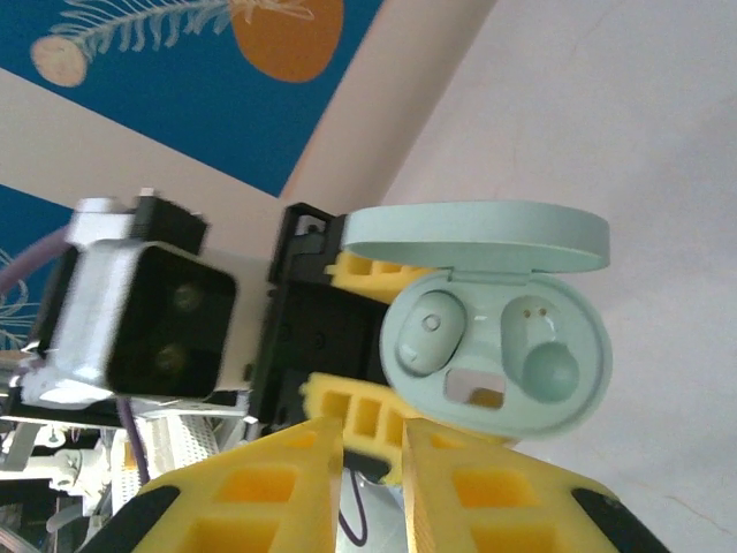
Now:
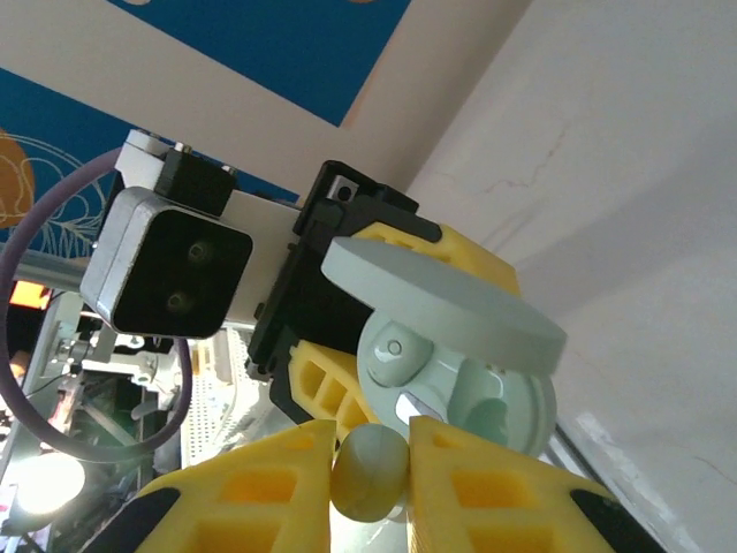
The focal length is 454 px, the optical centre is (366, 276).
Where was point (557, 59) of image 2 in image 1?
[481, 128]
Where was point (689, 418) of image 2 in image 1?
[652, 457]
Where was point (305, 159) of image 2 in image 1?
[246, 230]
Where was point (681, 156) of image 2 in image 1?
[603, 210]
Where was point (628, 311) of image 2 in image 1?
hidden
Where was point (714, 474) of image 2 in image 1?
[685, 510]
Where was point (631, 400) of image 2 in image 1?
[596, 445]
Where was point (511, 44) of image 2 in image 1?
[437, 116]
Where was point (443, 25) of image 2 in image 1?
[373, 100]
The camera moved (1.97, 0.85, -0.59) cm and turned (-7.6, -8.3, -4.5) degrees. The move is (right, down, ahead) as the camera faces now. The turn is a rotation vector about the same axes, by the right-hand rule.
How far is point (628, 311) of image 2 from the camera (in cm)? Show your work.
In image 1: hidden, so can't triangulate
Depth by eye ≈ 40.1 cm
